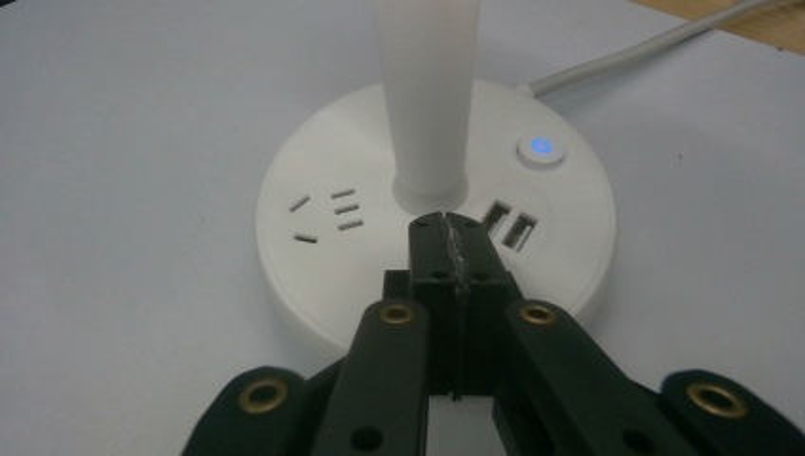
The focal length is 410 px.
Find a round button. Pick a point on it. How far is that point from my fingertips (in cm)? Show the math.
Where the fingertips would meet: pixel (434, 251), depth ≈ 11.2 cm
Round button: pixel (540, 152), depth ≈ 13.6 cm
Ahead = object depth - fingertip depth = 13.6 - 11.2 = 2.4 cm
Right of the fingertips ≈ 3.7 cm
Down from the fingertips ≈ -3.1 cm
Distance = sqrt(ahead^2 + right^2 + down^2) = sqrt(2.4^2 + 3.7^2 + (-3.1)^2) = 5.4 cm
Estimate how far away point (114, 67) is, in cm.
22.9
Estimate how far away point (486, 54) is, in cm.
21.7
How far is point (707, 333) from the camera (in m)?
0.132
